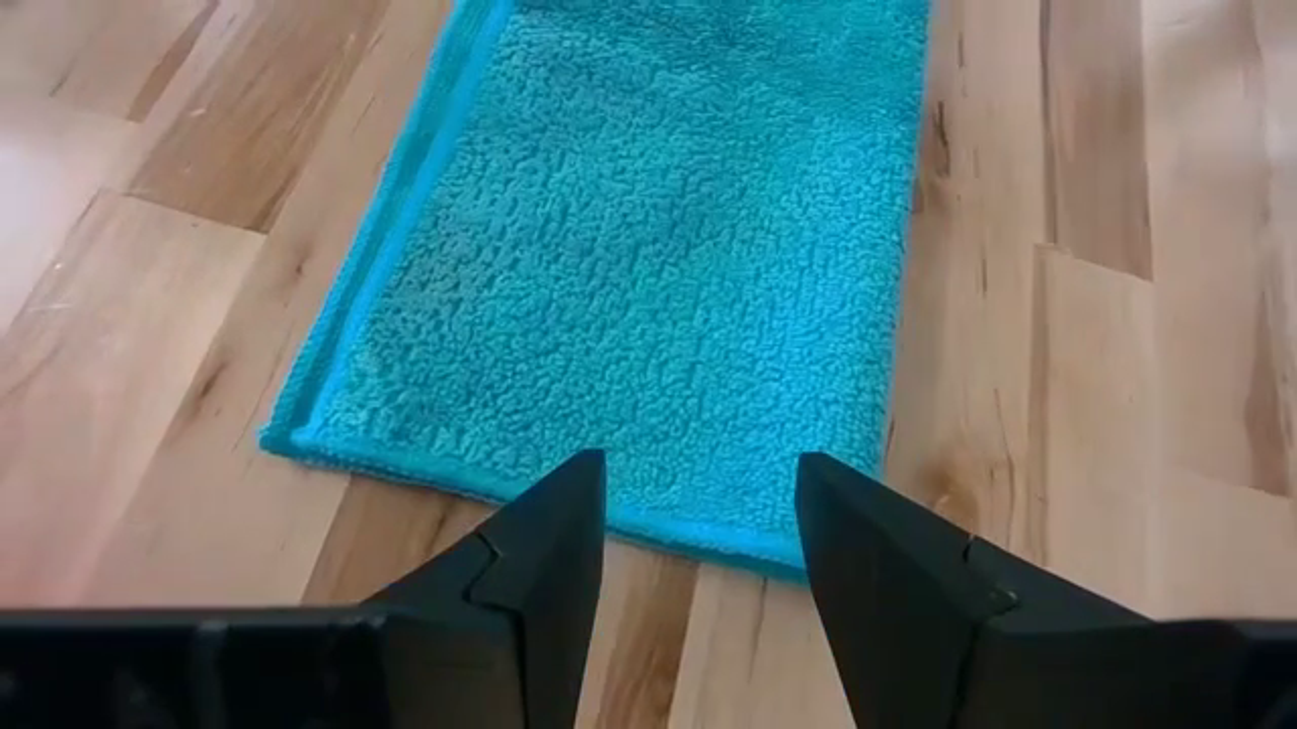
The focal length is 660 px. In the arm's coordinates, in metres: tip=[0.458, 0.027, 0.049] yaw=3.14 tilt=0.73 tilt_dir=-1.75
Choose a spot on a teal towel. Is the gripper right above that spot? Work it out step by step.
Teal towel: pixel (619, 284)
Going straight down, the gripper lands at: (658, 533)
Offset right in the image ~ -0.011 m
Offset up in the image ~ 0.069 m
Image right, in the arm's axes = (cos(yaw), sin(yaw)) = (cos(3.14), sin(3.14)) = (-1.000, 0.002)
Image up, in the arm's axes = (-sin(yaw), cos(yaw)) = (-0.002, -1.000)
Move = offset right * image right + offset up * image up = -0.011 * (-1.000, 0.002) + 0.069 * (-0.002, -1.000) = (0.011, -0.069) m
Goal = tip + move = (0.458, 0.027) + (0.011, -0.069) = (0.469, -0.042) m
Length of the move = sqrt(0.011**2 + (-0.069)**2) = 0.070 m
Lined up (within 0.02 m)? 0.070 >= 0.02, so no
